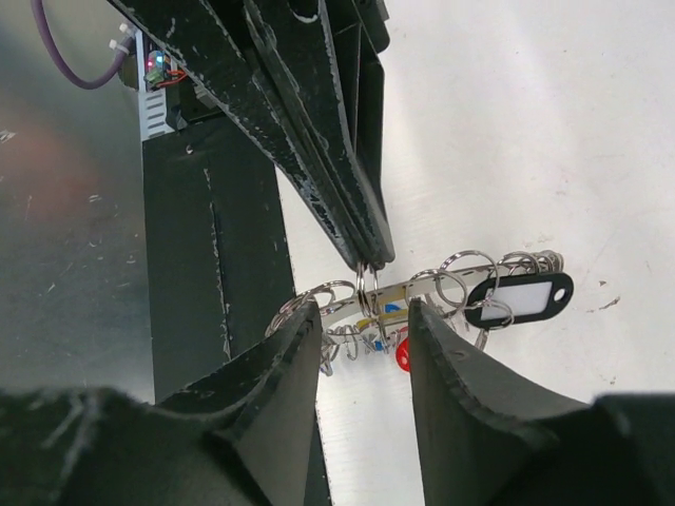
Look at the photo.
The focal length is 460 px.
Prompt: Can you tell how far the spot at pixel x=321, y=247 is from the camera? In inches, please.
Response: about 14.9 in

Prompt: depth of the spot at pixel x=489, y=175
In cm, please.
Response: about 36.5 cm

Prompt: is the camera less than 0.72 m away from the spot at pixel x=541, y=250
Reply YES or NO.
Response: YES

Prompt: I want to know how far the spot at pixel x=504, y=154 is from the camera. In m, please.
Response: about 0.368 m

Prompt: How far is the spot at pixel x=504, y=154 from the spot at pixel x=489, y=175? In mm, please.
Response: about 23 mm

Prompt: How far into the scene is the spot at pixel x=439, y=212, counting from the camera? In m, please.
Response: about 0.365 m

